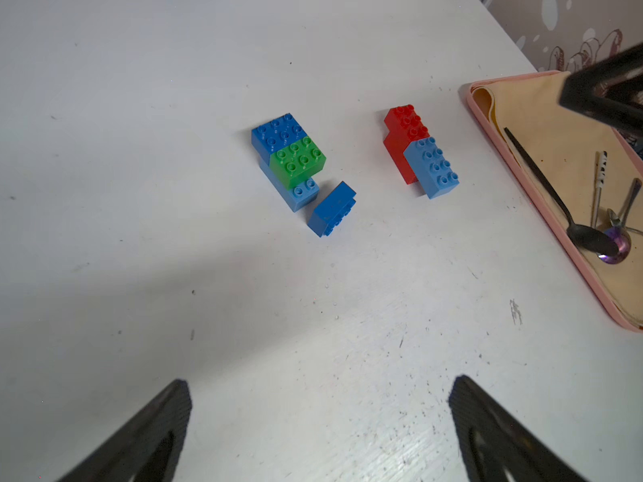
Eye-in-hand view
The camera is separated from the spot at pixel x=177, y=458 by 9 cm.
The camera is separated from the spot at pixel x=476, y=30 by 52 cm.
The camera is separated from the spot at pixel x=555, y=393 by 28 cm.
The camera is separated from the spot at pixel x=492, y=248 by 33 cm.
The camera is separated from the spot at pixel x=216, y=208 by 27 cm.
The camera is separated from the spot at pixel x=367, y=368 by 25 cm.
